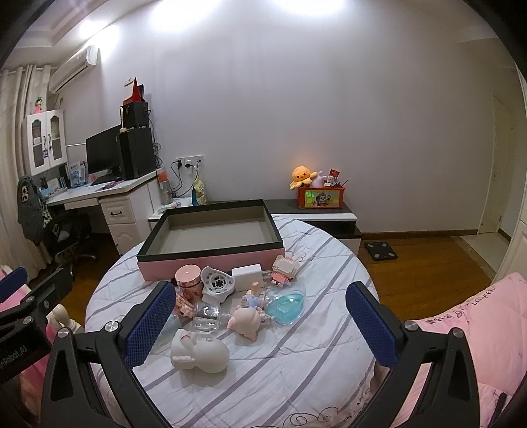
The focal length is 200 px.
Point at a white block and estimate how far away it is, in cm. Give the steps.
Location: (247, 272)
Edge pixels: (234, 280), (262, 274)
Size in the image = sqrt((262 - 234)^2 + (280 - 274)^2) = 29 px
Physical size: about 4.7 cm
Depth = focal length * physical size / size in the image = 200 * 4.7 / 29 = 32.4 cm
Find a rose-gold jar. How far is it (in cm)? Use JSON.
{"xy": [188, 280], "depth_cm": 29.2}
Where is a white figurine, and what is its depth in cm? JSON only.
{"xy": [199, 352], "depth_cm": 18.8}
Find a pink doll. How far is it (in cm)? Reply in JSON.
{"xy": [247, 319], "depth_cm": 24.5}
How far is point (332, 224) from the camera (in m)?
1.303
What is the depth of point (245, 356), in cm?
22.0
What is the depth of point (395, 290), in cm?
112.7
